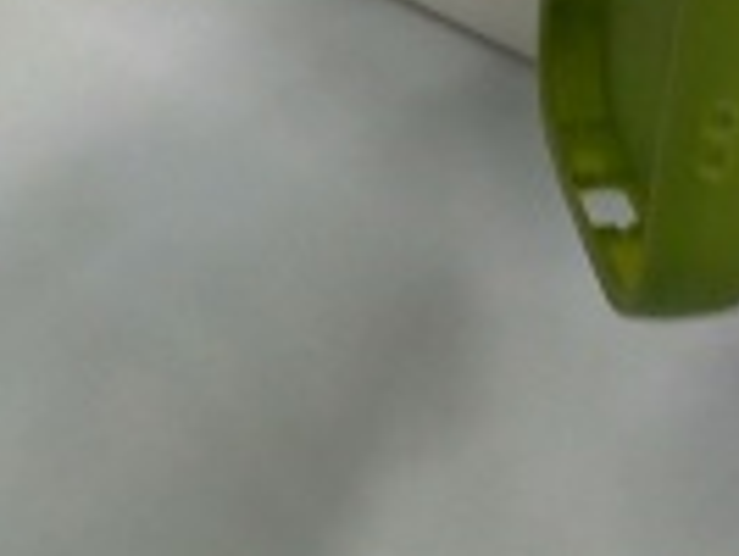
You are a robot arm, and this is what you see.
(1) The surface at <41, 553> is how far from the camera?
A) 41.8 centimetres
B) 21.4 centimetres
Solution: B
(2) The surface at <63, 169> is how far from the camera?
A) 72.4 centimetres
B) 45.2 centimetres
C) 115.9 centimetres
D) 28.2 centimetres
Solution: D
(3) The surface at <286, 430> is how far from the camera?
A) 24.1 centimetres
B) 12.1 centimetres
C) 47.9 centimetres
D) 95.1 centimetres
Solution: A
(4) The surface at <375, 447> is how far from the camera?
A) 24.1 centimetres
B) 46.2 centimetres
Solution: A
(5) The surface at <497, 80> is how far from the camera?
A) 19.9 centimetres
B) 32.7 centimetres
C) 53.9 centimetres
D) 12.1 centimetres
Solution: B
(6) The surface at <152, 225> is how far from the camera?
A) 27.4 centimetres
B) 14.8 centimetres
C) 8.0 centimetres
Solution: A
